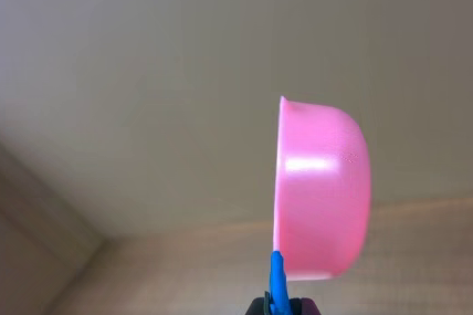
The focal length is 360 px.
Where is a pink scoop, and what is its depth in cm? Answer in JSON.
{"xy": [322, 201], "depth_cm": 11.6}
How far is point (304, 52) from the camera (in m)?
0.413
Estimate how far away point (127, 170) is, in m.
0.707
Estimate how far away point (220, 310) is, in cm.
55.7
